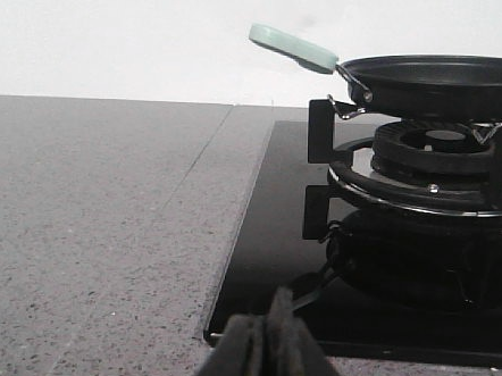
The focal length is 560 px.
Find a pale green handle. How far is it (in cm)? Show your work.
Location: (312, 56)
Opposite edges: (250, 30), (335, 66)
Span in pixels = √((335 − 250)² + (66 − 30)²) = 92 px
Actual span ≈ 6.2 cm
Distance from the camera = focal length × actual span / span in pixels = 560 × 6.2 / 92 = 37.7 cm
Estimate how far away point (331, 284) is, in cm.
29.5
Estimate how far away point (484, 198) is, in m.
0.38
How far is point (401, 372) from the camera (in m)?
0.24
